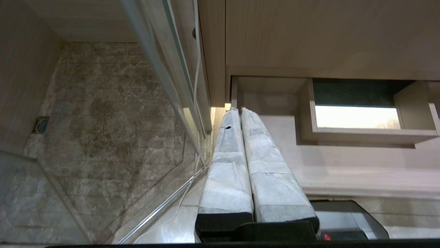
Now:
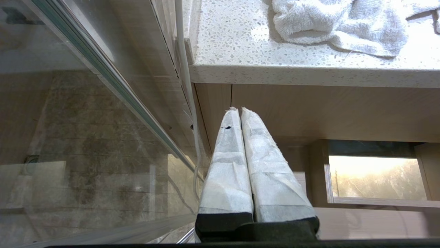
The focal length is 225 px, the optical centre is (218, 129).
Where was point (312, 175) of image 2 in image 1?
[301, 119]
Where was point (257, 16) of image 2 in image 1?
out of view
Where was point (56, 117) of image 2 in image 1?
[65, 83]
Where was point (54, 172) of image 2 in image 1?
[63, 130]
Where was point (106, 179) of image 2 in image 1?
[112, 136]
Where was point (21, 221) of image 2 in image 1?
[35, 172]
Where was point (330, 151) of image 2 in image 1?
[317, 101]
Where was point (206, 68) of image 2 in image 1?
out of view
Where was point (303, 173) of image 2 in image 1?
[293, 117]
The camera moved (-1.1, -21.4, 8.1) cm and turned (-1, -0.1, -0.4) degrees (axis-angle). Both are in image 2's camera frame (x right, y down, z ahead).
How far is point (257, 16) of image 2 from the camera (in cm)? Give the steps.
Same point in image 1: out of view, so can't triangulate
Depth by eye ≈ 28.1 cm
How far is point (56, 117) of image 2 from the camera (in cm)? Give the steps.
Same point in image 1: (65, 83)
Lens distortion: small
Corrected for the turn = (65, 83) rotated by (1, 0.1, 0.4) degrees = (65, 78)
Disparity in y = 78 - 117 = -39 px
Pixels from centre = 78 - 129 = -51 px
Depth = (focal length × move down - pixels from centre × move ahead) / disparity = (225 × (-21.4) - (-51) × 8.1) / (-39) = (-4815 - (-413.1)) / (-39) = -4401.9 / (-39) = 112.9 cm
